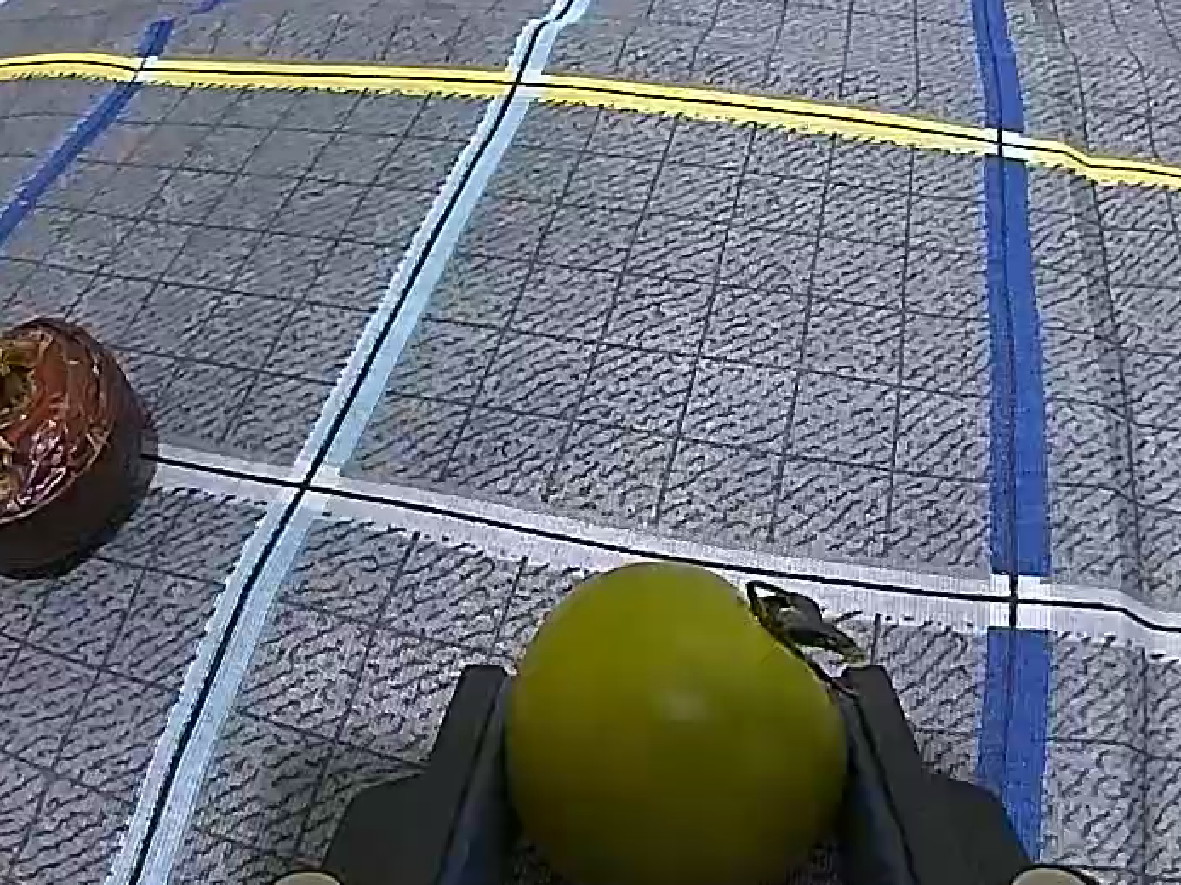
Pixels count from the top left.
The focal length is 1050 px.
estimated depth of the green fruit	9.3 cm
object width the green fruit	3.6 cm
